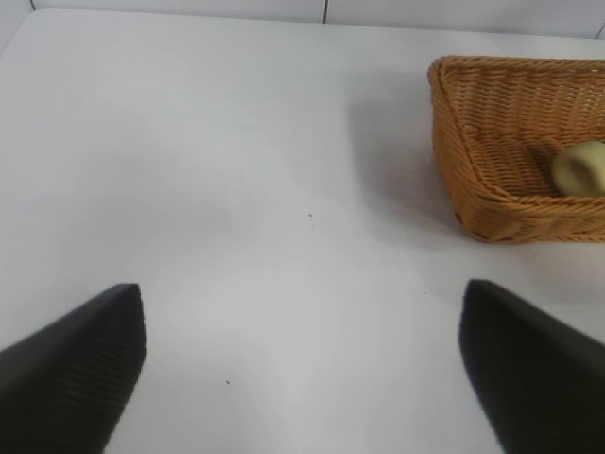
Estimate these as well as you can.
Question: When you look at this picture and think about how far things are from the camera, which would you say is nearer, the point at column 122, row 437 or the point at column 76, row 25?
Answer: point at column 122, row 437

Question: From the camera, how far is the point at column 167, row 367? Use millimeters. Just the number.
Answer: 350

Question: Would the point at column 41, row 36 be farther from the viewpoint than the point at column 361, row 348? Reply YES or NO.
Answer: YES

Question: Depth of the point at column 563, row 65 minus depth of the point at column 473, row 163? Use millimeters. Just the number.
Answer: 92

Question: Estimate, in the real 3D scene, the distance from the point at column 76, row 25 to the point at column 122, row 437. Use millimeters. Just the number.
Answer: 512

